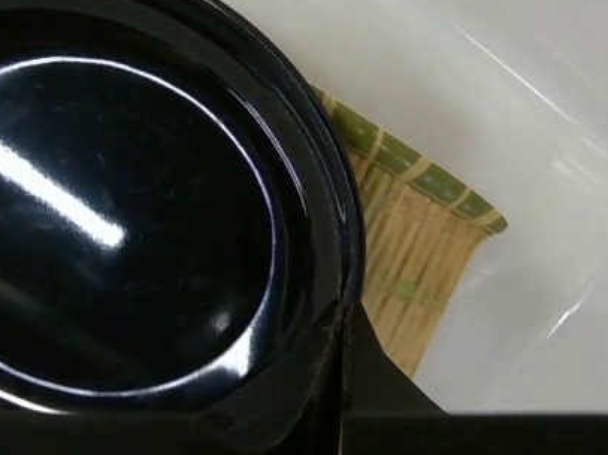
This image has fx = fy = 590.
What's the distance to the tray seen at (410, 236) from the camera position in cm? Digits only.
18.0

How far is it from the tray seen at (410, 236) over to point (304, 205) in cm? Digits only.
3.9

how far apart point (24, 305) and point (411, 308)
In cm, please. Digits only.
11.4

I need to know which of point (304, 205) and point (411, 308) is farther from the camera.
point (411, 308)

